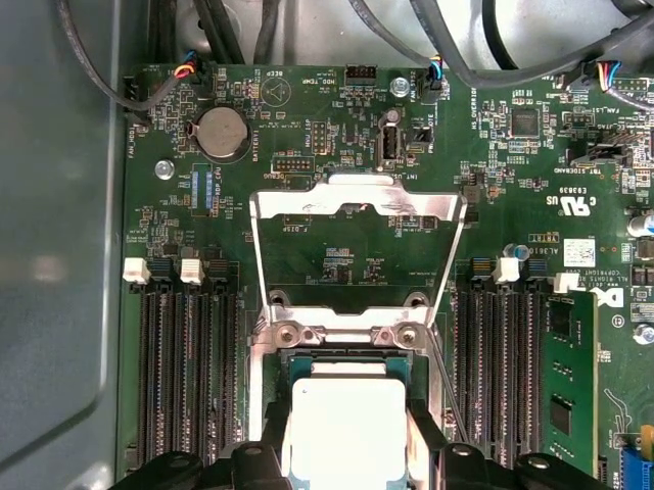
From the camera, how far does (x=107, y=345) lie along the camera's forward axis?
154 mm

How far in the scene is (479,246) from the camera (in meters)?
0.163

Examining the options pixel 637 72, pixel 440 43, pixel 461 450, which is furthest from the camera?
pixel 637 72

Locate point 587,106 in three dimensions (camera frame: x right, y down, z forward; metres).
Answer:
(0.108, -0.059, 0.165)

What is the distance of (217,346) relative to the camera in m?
0.159

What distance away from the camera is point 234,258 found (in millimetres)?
162

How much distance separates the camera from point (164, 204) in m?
0.162

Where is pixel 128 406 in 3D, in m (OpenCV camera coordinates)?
(-0.077, 0.062, 0.158)

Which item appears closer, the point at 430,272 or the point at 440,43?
the point at 440,43

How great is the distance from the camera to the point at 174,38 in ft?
0.593

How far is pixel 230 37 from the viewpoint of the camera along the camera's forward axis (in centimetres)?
17.5

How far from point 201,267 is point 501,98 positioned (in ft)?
0.450

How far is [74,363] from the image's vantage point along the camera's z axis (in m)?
0.135

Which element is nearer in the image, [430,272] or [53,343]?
[53,343]

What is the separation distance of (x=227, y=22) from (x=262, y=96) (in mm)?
42

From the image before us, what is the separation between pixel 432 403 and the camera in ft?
0.524

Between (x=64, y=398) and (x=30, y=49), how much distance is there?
0.350ft

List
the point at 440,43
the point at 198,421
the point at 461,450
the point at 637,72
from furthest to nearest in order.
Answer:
the point at 637,72 → the point at 198,421 → the point at 440,43 → the point at 461,450

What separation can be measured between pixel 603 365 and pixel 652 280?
0.040 metres

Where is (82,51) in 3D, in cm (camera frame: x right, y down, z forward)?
(-7.7, -6.3, 12.8)

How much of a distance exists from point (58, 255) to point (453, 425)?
0.506 feet

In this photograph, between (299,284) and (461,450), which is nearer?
(461,450)

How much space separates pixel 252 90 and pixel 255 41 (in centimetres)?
3.4
